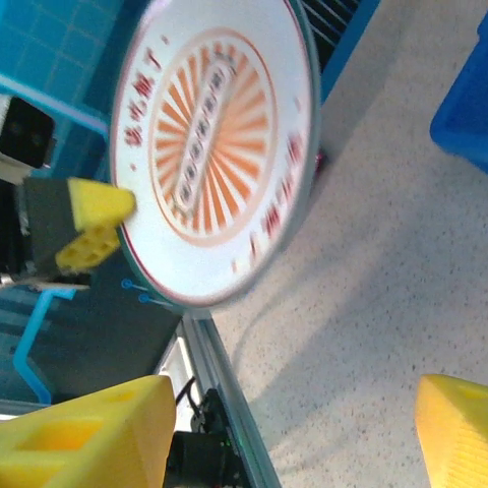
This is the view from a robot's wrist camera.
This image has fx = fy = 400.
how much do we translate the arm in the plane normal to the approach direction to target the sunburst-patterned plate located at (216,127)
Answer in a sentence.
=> Move the gripper 4.0 cm left and 3.7 cm up.
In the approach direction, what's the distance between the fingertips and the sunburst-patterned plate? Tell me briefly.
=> Still 14.7 cm.
